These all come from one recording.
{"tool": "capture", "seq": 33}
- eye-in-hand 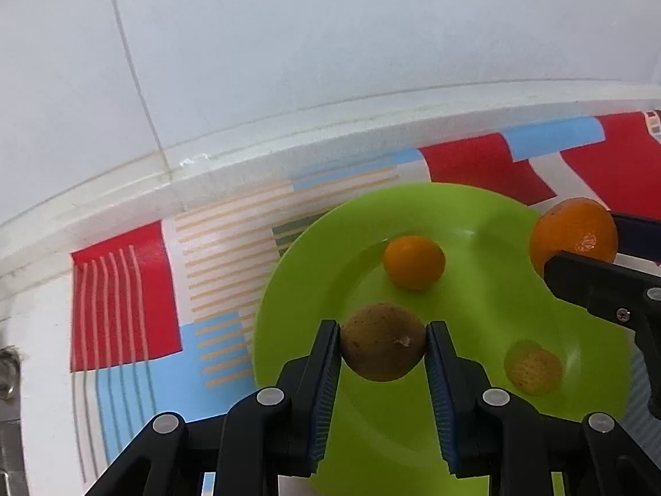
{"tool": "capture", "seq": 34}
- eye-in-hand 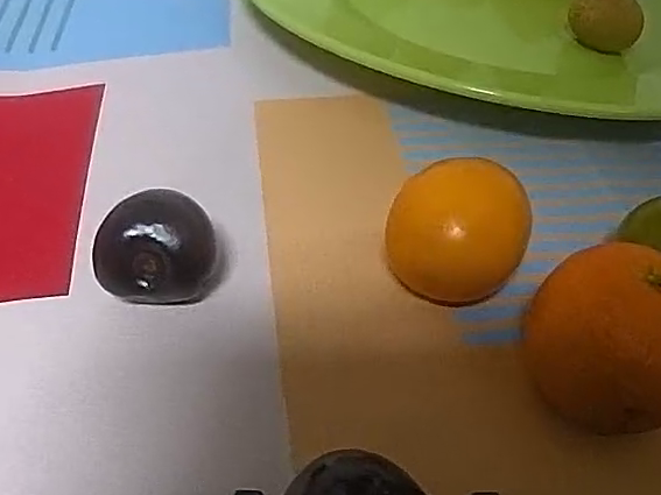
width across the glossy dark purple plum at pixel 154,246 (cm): 2.9
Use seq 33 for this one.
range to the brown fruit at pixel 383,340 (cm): 10.3
